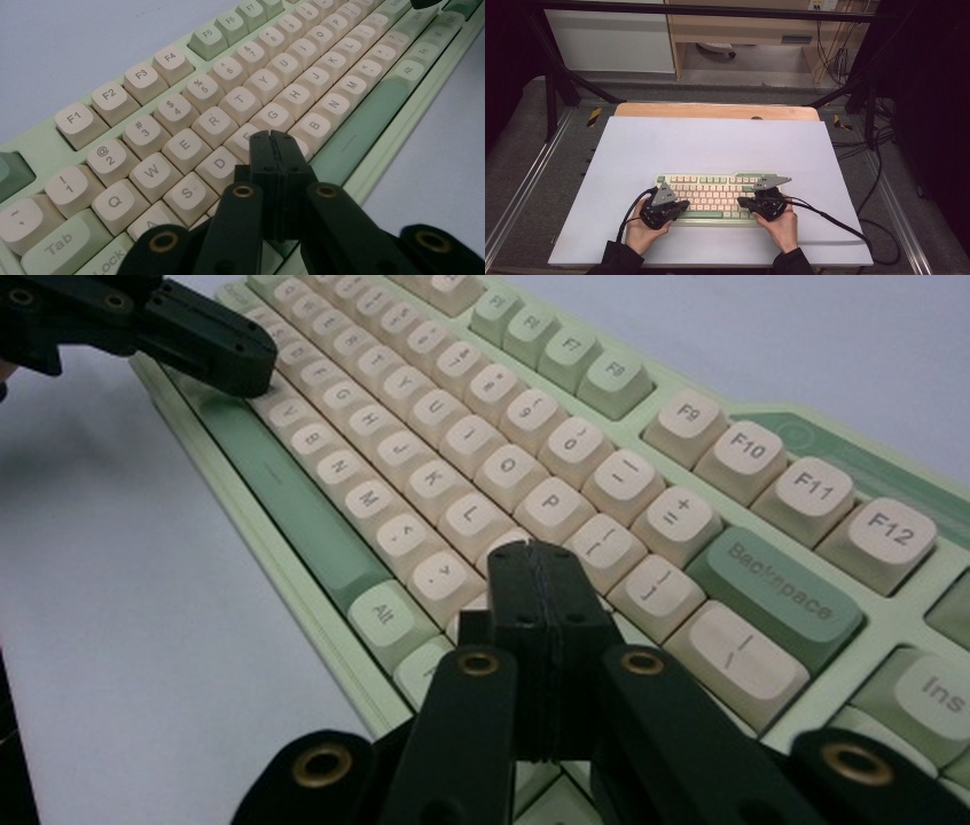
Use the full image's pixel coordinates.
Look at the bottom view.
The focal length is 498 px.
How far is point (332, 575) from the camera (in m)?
0.145
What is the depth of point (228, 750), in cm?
15.0
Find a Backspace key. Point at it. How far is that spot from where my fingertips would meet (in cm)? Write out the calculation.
Where the fingertips would meet: pixel (523, 587), depth ≈ 11.2 cm
Backspace key: pixel (788, 592), depth ≈ 11.6 cm
Forward = object depth - fingertip depth = 11.6 - 11.2 = 0.4 cm
Right of the fingertips ≈ 6.3 cm
Down from the fingertips ≈ 0.1 cm
Distance = √(forward² + right² + down²) = √(0.4² + 6.3² + 0.1²) = 6.3 cm
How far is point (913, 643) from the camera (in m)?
0.112
